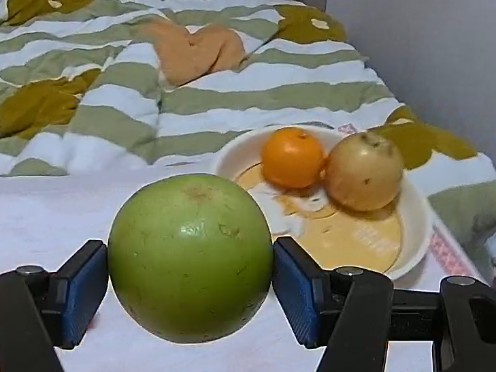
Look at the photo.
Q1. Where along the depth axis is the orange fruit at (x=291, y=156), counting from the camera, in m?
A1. 0.447

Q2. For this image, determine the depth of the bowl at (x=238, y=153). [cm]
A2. 46.8

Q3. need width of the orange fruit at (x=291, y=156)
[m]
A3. 0.058

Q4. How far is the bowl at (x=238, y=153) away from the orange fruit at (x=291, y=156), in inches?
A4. 2.0

